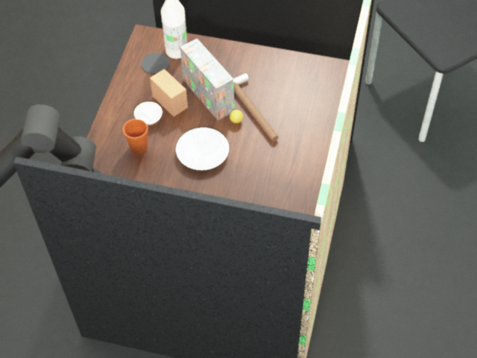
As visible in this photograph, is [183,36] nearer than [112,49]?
Yes

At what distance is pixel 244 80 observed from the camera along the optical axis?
9.374 feet

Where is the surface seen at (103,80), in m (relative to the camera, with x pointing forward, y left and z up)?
(3.855, 0.604, 0.440)

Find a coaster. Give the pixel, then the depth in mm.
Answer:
[155, 63], 2927 mm

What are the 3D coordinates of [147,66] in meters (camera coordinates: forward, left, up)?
(2.920, 0.311, 0.384)

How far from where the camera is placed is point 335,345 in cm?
311.5

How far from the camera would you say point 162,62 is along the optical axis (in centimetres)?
292.8

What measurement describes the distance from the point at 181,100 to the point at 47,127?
1.784ft

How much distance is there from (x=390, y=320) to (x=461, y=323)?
0.859 ft

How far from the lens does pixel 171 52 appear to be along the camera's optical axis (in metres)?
2.923

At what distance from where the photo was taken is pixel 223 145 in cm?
270.6

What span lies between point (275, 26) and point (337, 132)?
963 millimetres

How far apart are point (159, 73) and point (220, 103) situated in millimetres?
229

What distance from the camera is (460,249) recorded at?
333.6 cm

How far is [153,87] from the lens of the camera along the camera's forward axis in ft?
9.157

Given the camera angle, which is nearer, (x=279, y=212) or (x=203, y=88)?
(x=279, y=212)

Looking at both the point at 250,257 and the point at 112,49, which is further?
the point at 112,49

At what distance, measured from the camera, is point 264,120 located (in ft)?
9.032
